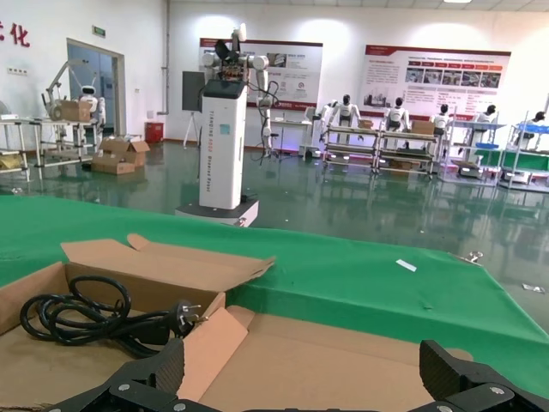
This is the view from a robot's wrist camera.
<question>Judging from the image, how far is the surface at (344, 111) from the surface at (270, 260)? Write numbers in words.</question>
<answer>Five hundred seventy-five centimetres.</answer>
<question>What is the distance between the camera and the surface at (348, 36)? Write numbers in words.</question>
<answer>Five hundred ninety-six centimetres.</answer>
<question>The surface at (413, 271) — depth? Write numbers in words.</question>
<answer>Sixty-four centimetres.</answer>
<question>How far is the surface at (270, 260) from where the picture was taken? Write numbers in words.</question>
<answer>Sixty-one centimetres.</answer>
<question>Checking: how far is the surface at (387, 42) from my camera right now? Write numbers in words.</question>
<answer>Five hundred eighty-eight centimetres.</answer>
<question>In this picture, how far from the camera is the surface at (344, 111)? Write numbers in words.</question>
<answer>Five hundred ninety-three centimetres.</answer>
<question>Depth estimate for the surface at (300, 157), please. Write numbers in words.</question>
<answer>Six hundred thirty-eight centimetres.</answer>
